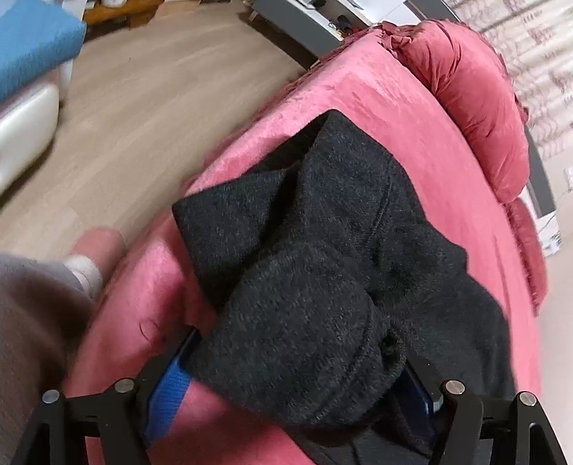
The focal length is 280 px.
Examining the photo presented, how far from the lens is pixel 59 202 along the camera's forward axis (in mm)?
443

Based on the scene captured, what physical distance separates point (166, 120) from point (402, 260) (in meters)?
0.758

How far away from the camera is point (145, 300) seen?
0.350 feet

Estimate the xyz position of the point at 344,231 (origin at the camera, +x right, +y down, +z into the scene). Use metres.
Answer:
(0.028, -0.001, 0.136)

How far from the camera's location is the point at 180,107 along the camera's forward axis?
0.744 m

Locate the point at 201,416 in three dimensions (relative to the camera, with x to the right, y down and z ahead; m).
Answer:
(-0.035, 0.074, 0.091)

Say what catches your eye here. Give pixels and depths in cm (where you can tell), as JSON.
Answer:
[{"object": "black pants", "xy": [336, 255]}, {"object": "pink bedspread", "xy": [381, 96], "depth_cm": 37.5}, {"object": "pink pillow", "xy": [472, 87], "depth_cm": 72.0}]

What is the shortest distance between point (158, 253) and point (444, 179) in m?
0.425

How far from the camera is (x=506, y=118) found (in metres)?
0.762

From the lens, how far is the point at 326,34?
1125 mm

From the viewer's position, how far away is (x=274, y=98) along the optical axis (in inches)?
40.29

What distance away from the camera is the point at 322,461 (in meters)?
0.104

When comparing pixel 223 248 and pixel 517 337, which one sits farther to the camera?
pixel 517 337

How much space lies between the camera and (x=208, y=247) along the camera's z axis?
4.71 inches

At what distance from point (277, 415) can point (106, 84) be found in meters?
0.893

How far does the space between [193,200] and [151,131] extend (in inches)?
26.23

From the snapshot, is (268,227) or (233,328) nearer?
(233,328)

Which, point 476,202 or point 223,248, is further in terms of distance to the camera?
point 476,202
